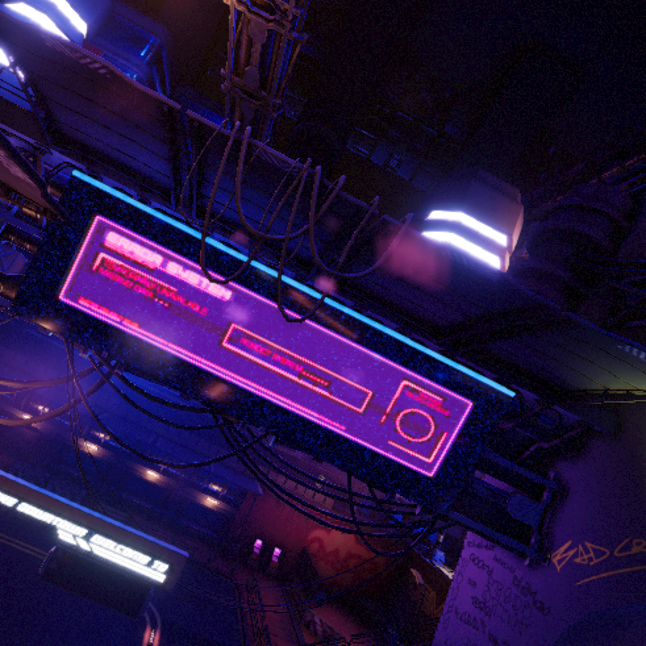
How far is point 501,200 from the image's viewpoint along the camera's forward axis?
145 feet

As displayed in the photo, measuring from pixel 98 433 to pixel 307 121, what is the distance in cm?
4392

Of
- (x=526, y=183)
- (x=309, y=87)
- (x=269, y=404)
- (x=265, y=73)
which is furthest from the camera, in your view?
(x=526, y=183)

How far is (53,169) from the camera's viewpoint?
11200 millimetres

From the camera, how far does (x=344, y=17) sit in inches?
2557

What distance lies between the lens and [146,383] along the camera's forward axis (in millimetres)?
31161

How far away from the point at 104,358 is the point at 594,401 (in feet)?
45.5

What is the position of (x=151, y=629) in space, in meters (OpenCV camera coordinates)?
(-8.10, 14.30, 20.03)

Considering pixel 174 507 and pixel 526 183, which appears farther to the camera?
pixel 526 183

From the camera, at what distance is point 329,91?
203 ft

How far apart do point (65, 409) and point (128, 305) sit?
149 inches

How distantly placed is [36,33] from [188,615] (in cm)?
2612

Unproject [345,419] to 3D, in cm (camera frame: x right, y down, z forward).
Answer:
(60, 280, 1273)

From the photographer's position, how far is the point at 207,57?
199 ft

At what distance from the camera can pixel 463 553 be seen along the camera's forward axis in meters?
17.8

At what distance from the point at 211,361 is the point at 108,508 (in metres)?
22.5

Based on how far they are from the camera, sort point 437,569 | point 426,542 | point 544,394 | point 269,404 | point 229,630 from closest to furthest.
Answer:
point 269,404 → point 544,394 → point 229,630 → point 437,569 → point 426,542

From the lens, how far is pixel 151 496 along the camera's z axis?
107ft

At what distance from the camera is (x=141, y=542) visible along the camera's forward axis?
10446mm

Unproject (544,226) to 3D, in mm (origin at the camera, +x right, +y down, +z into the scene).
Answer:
(9114, -4064, 18184)

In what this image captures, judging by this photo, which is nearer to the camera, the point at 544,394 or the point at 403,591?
the point at 544,394

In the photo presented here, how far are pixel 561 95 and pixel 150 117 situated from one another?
2841 inches

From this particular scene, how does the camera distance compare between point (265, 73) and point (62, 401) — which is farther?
point (62, 401)
